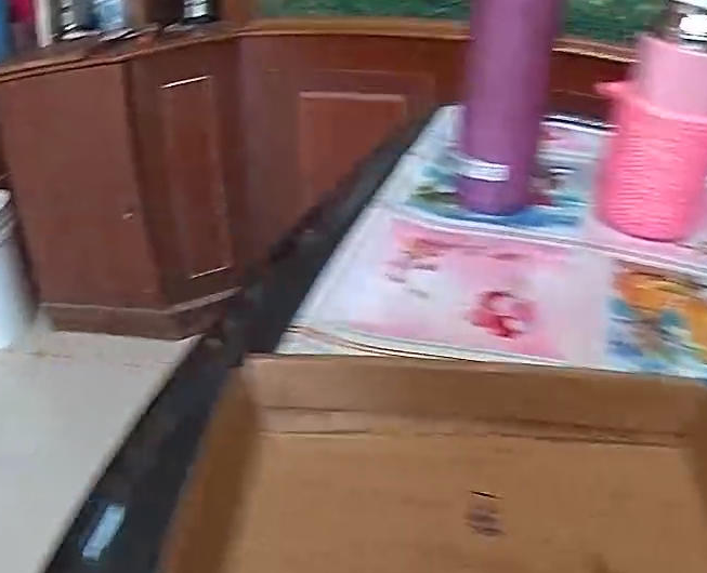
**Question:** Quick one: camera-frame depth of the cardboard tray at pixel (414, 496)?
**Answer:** ~25.1 cm

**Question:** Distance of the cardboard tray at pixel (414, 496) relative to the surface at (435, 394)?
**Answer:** ~4.5 cm

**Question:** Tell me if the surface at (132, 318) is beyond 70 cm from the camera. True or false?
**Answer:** true

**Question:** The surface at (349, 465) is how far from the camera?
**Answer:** ~26.8 cm

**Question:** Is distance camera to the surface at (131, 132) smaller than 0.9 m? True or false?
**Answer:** false

